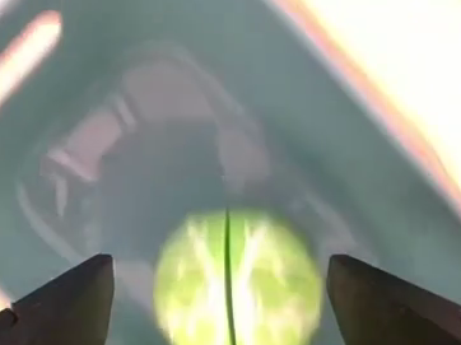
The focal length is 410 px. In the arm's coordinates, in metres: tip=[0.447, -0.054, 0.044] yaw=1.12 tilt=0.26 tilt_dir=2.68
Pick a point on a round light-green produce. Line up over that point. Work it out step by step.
Round light-green produce: pixel (236, 289)
Spot straight below the gripper: (223, 273)
Gap right in the picture ≈ 0.004 m
Gap up in the picture ≈ -0.004 m
Picture right, in the arm's axes = (cos(yaw), sin(yaw)) = (cos(1.12), sin(1.12)) = (0.436, 0.900)
Picture up, in the arm's axes = (-sin(yaw), cos(yaw)) = (-0.900, 0.436)
Move = gap right * picture right + gap up * picture up = 0.004 * (0.436, 0.900) + (-0.004) * (-0.900, 0.436) = (0.005, 0.002) m
New position = tip + move = (0.447, -0.054) + (0.005, 0.002) = (0.452, -0.052) m
Length of the move = sqrt(0.005^2 + 0.002^2) = 0.005 m
Lined up before moving (within 0.02 m)? 0.005 < 0.02, so yes
